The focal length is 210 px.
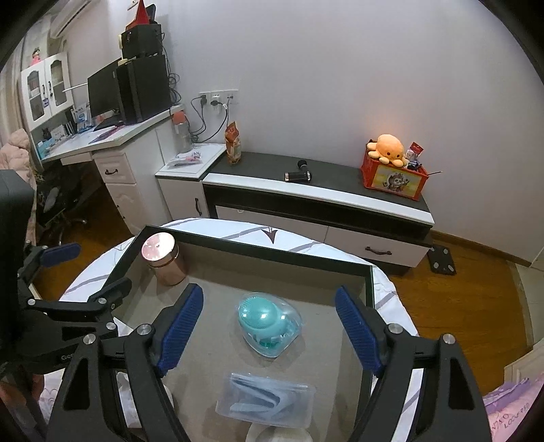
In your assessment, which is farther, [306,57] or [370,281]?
[306,57]

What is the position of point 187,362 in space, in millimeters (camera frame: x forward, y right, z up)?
(178, -85, -136)

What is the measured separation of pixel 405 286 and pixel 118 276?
1275mm

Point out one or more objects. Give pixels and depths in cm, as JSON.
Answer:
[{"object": "tray floor", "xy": [210, 343], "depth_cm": 19.6}, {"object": "pouch", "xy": [265, 397], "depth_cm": 9.7}, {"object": "domed brush", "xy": [268, 323], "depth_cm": 18.8}, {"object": "canister", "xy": [163, 258], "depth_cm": 21.5}]

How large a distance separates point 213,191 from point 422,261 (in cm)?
135.2

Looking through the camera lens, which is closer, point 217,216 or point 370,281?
point 370,281

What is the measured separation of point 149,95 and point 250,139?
651 millimetres

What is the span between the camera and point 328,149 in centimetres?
107.6

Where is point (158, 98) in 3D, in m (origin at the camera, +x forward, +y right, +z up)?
(0.873, -0.611, 0.749)

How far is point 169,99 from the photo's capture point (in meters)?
0.95

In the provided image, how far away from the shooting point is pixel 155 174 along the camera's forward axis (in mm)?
1005

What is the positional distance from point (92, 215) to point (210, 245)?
1.98 m

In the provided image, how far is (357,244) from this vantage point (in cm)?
99.4

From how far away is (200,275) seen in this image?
0.26 metres

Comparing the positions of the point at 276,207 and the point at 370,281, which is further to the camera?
the point at 276,207

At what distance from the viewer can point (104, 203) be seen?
1.56 meters

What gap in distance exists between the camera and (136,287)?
9.07 inches

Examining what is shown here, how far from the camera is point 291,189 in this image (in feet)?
3.02
